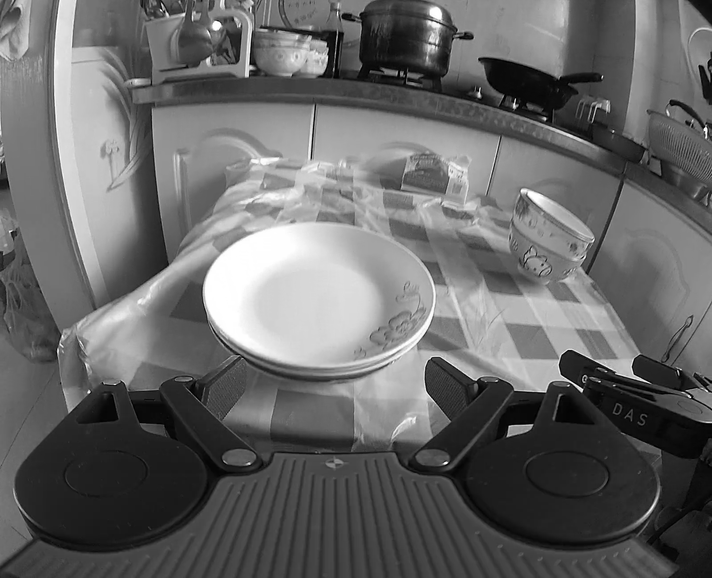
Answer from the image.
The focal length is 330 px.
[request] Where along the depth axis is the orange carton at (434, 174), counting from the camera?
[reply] 0.543 meters
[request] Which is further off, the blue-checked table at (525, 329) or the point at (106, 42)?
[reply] the point at (106, 42)
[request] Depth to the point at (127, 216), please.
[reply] 0.674 meters
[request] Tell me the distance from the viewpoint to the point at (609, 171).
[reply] 0.569 meters
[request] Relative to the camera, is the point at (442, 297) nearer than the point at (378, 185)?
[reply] yes
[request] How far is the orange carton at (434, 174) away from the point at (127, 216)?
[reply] 0.697 meters
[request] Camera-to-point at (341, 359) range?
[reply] 0.210 meters
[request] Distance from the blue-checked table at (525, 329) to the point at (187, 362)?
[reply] 0.306 meters
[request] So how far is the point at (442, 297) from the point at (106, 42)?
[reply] 0.792 meters
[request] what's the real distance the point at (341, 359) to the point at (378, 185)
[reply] 0.429 meters
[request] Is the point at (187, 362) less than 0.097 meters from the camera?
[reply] no
